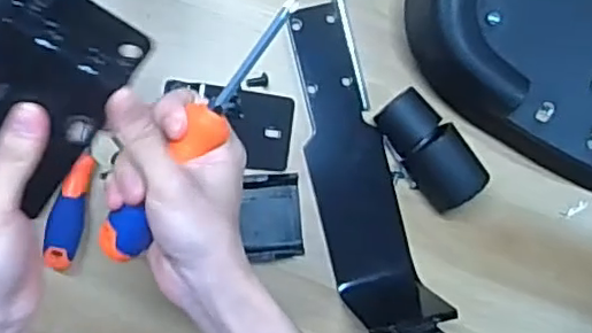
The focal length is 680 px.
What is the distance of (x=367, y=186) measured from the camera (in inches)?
26.31

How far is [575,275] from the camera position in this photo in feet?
2.331

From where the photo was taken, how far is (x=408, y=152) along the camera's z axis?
2.139 ft

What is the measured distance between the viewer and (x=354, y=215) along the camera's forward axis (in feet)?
2.189

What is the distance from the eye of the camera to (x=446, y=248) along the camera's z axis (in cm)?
68.4

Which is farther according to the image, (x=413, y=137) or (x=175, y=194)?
(x=413, y=137)

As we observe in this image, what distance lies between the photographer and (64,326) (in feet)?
2.028

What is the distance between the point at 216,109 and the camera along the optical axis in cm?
38.4

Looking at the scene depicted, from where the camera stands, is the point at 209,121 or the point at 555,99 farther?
the point at 555,99

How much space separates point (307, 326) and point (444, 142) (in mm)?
213

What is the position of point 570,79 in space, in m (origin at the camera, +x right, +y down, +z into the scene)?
(0.245, -0.079, 0.642)

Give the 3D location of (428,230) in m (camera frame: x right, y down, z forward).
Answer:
(0.125, 0.061, 0.677)

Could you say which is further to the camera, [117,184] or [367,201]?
[367,201]

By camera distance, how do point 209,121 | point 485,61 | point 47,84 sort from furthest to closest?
point 485,61, point 209,121, point 47,84

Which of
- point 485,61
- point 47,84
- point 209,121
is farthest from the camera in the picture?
point 485,61

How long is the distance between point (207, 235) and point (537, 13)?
0.408 m

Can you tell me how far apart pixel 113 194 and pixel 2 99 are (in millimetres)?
81

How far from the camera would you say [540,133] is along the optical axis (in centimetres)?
64.3

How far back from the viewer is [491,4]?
0.622m

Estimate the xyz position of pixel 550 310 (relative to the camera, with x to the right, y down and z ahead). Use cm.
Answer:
(24.6, 14.0, 70.2)

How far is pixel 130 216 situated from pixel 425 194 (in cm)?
36.8

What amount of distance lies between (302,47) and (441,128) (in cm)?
15.2

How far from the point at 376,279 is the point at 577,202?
22.3 centimetres
